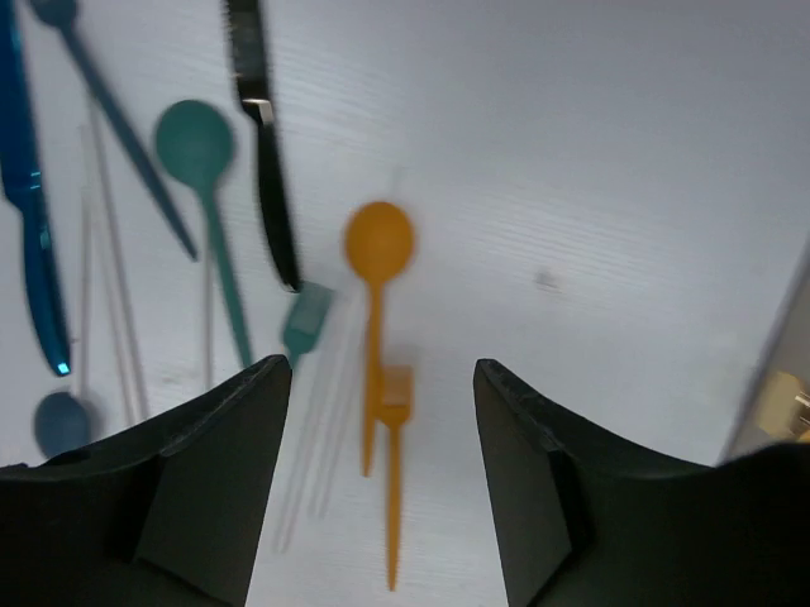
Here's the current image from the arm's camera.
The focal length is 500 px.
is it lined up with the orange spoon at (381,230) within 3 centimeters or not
no
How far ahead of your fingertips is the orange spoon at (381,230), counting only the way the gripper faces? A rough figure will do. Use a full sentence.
Only counting the approach direction, the orange spoon at (381,230) is forward of the fingertip plane by 13 centimeters.
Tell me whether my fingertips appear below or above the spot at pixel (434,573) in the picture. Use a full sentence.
The fingertips appear above the spot at pixel (434,573) in the picture.
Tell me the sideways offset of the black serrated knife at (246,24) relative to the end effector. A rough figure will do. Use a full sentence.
In the left-right direction, the black serrated knife at (246,24) is displaced from the claw by 8 centimeters to the left.
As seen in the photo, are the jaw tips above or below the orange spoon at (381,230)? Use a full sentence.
In the photo, the jaw tips are below the orange spoon at (381,230).
